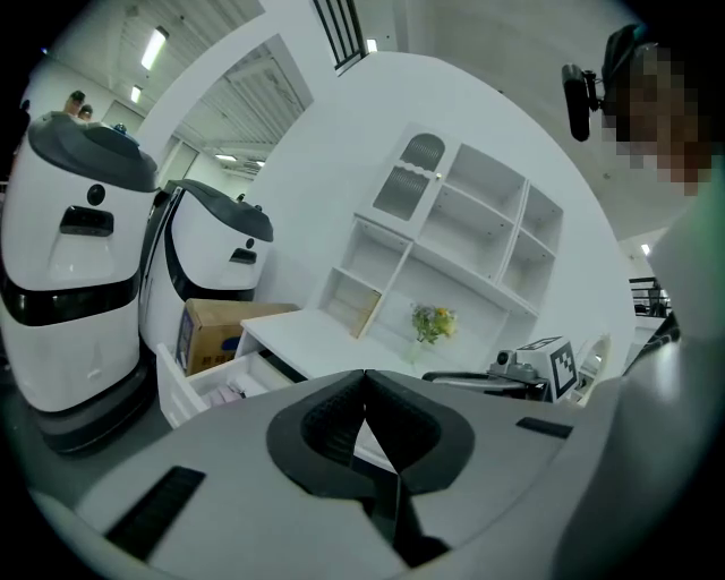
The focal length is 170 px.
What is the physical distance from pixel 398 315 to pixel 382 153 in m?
1.120

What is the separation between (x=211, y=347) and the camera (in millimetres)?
466

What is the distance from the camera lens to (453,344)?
917 mm

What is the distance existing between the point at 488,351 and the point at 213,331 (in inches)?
53.60

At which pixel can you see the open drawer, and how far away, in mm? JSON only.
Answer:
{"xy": [216, 381], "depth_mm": 360}

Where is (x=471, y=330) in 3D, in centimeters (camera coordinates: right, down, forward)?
(64.6, 24.7, 90.1)

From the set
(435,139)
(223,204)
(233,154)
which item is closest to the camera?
(223,204)

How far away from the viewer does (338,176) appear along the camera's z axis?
1076mm

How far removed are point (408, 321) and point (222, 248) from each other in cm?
101.7

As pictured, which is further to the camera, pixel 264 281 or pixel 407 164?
pixel 264 281

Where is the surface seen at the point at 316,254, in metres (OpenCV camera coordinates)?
(-0.304, -0.226, 1.085)

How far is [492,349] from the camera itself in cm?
87.2

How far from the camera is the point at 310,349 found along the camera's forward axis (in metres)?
0.511

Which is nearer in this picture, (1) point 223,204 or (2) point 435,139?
(1) point 223,204

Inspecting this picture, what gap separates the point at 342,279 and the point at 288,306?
0.359 m

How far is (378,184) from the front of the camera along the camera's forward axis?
752 mm

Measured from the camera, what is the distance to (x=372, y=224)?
30.06 inches

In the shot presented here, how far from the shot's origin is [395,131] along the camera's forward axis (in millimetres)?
1010
